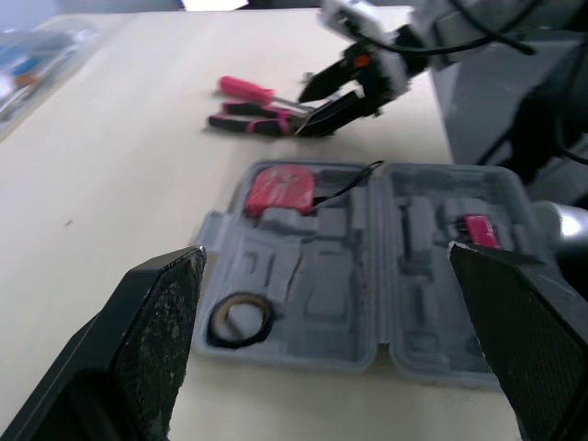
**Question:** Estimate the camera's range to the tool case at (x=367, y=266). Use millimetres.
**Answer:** 256 millimetres

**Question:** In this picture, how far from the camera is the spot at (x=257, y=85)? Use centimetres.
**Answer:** 45.3 centimetres

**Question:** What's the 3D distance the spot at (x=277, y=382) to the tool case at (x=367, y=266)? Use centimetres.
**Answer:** 9.7 centimetres

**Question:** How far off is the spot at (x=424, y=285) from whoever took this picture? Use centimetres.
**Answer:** 25.4 centimetres

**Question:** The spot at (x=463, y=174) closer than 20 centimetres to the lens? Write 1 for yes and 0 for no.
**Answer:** 0

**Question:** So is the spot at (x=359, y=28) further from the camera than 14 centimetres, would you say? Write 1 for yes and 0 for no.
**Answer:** 1

